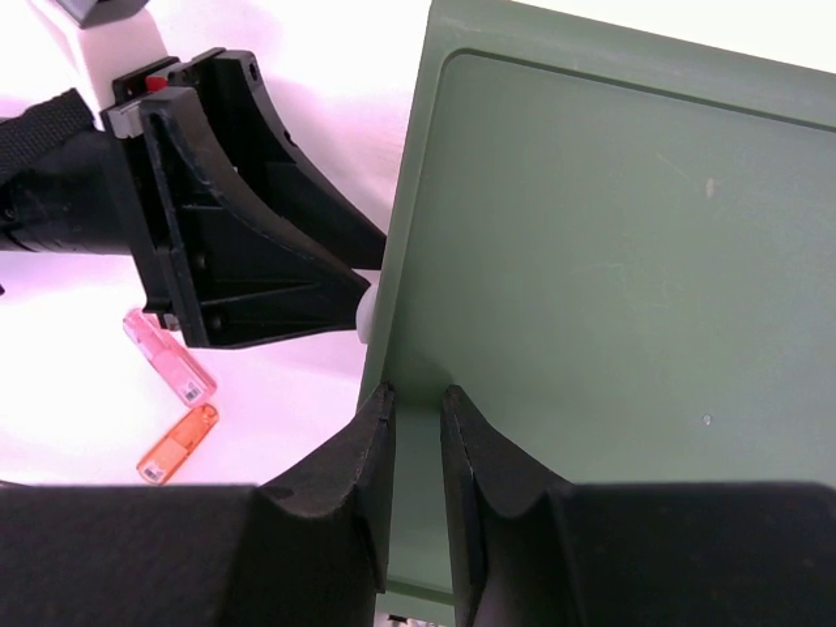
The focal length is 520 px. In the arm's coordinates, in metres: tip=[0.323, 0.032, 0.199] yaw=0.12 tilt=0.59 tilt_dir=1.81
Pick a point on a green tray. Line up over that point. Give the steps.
Green tray: at (610, 255)
Going straight down, the gripper lands at: (418, 393)
Gap right in the image ≈ 0.051 m
Gap up in the image ≈ 0.040 m
Image right, in the arm's axes = (cos(yaw), sin(yaw)) = (cos(0.12), sin(0.12)) = (0.993, 0.120)
Image up, in the arm's axes = (-sin(yaw), cos(yaw)) = (-0.120, 0.993)
Move = gap right · image right + gap up · image up = 0.051 · (0.993, 0.120) + 0.040 · (-0.120, 0.993) = (0.046, 0.046) m
New position = tip + move = (0.323, 0.032) + (0.046, 0.046) = (0.369, 0.078) m
Length of the move = √(0.046² + 0.046²) = 0.065 m
Lined up already (within 0.02 m)? 0.065 ≥ 0.02, so no
